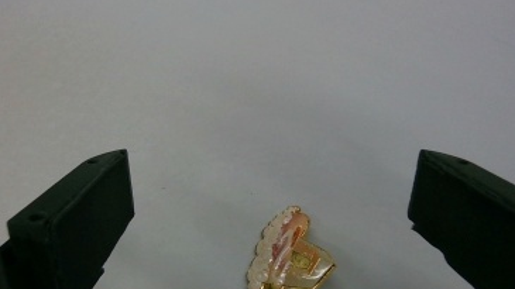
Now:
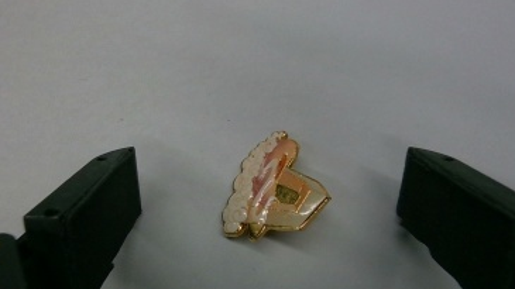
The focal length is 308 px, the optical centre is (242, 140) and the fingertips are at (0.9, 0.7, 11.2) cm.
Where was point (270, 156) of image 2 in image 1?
[287, 226]
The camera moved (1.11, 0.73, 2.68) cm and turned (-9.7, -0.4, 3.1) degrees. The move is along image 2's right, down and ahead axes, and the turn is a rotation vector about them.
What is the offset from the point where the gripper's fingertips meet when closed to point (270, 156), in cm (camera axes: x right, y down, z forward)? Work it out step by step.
Same point in image 1: (287, 226)
Lens distortion: small
Without the rotation = (287, 226) rotated by (9.7, 0.4, -3.1) degrees = (291, 169)
Parallax in x = 291 - 270 = 21 px
Pixels from centre = 291 - 242 = 49 px
Depth = (focal length · move right - pixels from centre · move ahead) / parallax = (308 · 1.11 - 49 · 2.68) / 21 = (341.88 - 131.32) / 21 = 210.56 / 21 = 10.0 cm
Right of the camera = (x - centre x) · depth / focal length = (270 - 242) · 10.0 / 308 = 0.9 cm
Down from the camera = (y - centre y) · depth / focal length = (156 - 140) · 10.0 / 308 = 0.5 cm
Offset = (right, down, depth) - fingertips = (0.9, 0.5, 10.0) - (0.9, 0.7, 11.2) = (0.0, -0.2, -1.2) cm
Between the fingers? yes
